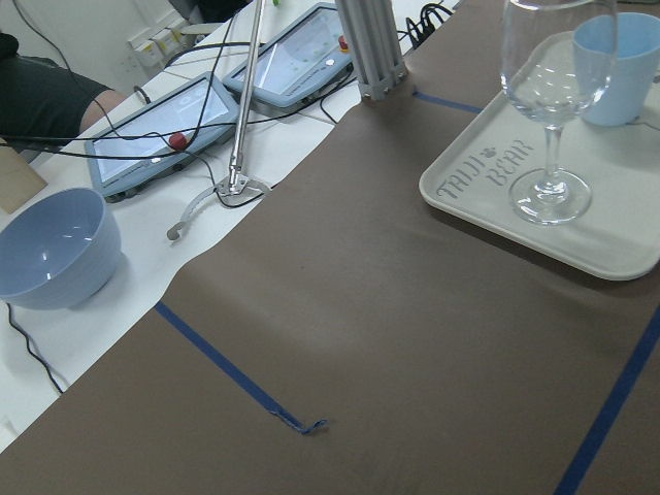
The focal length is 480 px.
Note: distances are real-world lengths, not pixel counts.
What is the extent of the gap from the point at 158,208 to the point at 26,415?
0.35 m

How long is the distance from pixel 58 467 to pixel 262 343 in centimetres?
21.0

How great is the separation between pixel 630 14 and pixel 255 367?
18.88 inches

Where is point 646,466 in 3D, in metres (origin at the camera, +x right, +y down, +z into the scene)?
(0.198, 0.136, 0.299)

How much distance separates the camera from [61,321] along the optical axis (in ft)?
2.27

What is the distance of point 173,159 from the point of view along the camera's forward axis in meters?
0.82

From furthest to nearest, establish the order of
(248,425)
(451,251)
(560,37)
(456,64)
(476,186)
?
(456,64) → (476,186) → (451,251) → (248,425) → (560,37)

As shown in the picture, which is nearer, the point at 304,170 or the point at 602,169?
the point at 602,169

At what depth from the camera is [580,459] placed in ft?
1.02

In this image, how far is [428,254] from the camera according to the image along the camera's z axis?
450 mm

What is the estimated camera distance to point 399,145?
0.56 metres

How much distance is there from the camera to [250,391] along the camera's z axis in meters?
0.42

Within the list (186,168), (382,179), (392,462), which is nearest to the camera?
(392,462)

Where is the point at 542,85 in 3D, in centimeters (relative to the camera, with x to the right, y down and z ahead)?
(14.8, -11.5, 33.4)

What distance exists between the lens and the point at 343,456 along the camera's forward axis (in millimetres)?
358

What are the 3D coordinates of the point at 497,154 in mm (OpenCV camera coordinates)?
(174, -100, 500)

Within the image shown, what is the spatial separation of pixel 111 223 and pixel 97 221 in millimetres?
56

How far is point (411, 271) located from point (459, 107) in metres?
0.24

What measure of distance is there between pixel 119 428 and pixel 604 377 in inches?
15.82

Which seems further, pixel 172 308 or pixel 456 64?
pixel 456 64

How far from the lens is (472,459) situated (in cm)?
33.1

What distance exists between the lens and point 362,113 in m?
0.62
